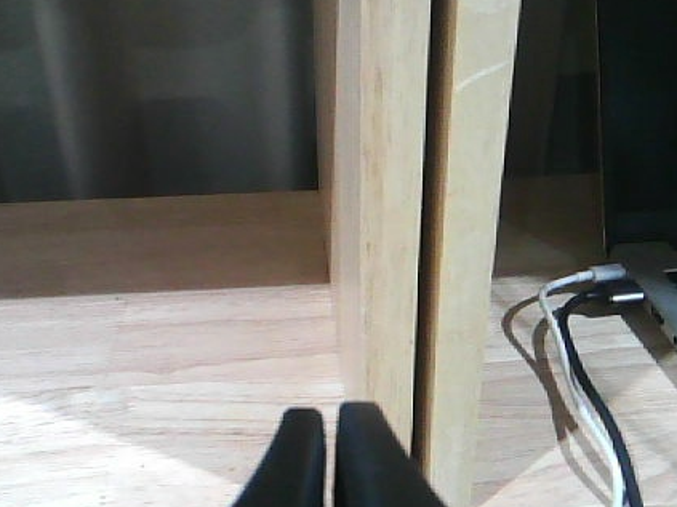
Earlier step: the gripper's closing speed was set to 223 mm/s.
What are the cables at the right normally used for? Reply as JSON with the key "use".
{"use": "carrying power or data between devices"}
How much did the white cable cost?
I can't tell the white cable's price from the photo.
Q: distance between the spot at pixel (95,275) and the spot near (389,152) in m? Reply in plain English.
Looks like 0.278 m.
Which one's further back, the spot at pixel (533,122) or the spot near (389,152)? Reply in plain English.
The spot at pixel (533,122) is further away.
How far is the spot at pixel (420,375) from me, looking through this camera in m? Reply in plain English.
Roughly 0.268 m from the viewpoint.
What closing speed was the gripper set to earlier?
223 mm/s
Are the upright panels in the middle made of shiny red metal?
No, the upright panels look like pale wood.
